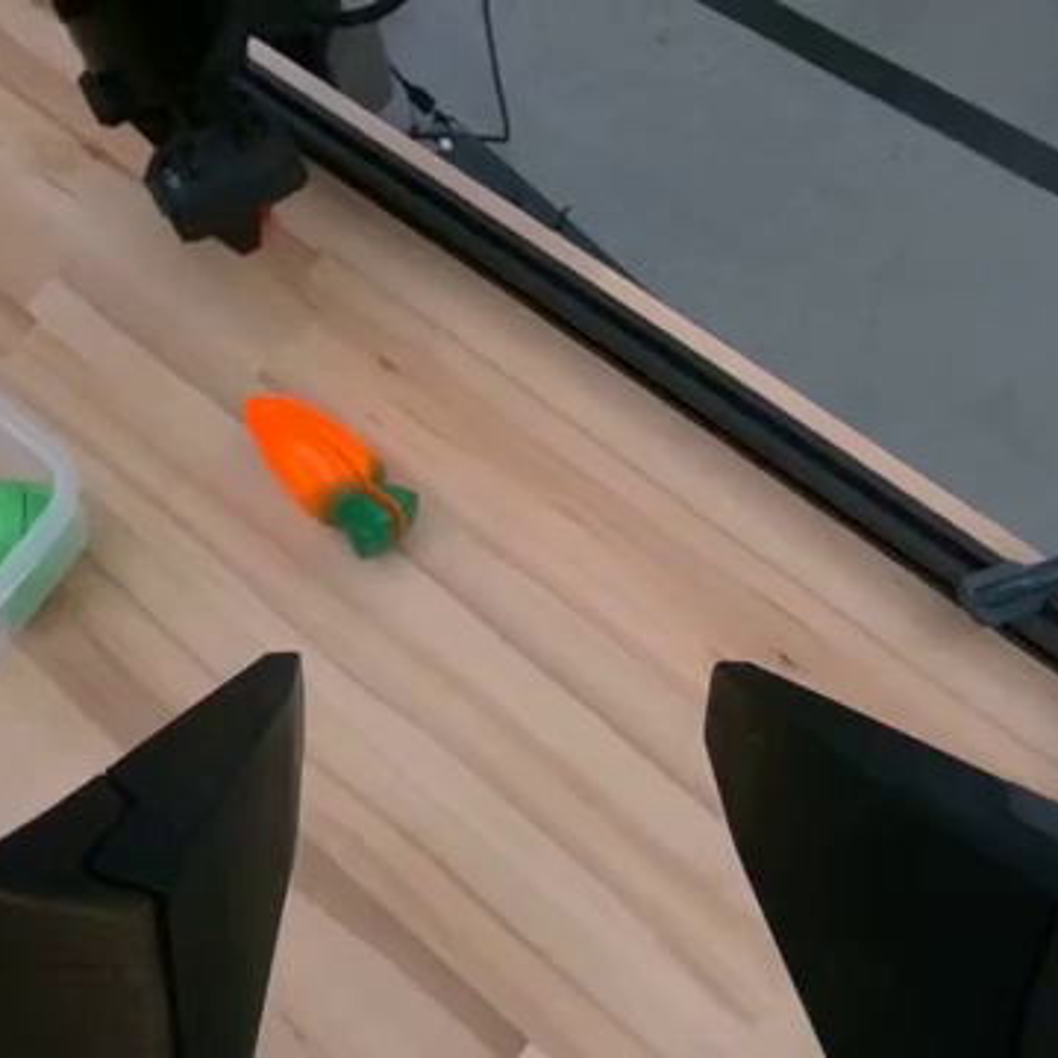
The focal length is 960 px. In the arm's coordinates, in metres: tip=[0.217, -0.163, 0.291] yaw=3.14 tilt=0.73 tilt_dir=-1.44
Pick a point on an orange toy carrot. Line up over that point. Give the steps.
Orange toy carrot: pixel (318, 465)
Spot straight below the gripper: (517, 844)
Error right in the picture ≈ -0.078 m
Error up in the picture ≈ 0.152 m
Picture right, in the arm's axes = (cos(yaw), sin(yaw)) = (cos(3.14), sin(3.14)) = (-1.000, 0.002)
Picture up, in the arm's axes = (-sin(yaw), cos(yaw)) = (-0.002, -1.000)
Move = error right × picture right + error up × picture up = -0.078 × (-1.000, 0.002) + 0.152 × (-0.002, -1.000) = (0.078, -0.152) m
New position = tip + move = (0.217, -0.163) + (0.078, -0.152) = (0.295, -0.315) m
Length of the move = √(0.078² + (-0.152)²) = 0.171 m
Lined up to begin with (within 0.02 m)? 0.171 ≥ 0.02, so no
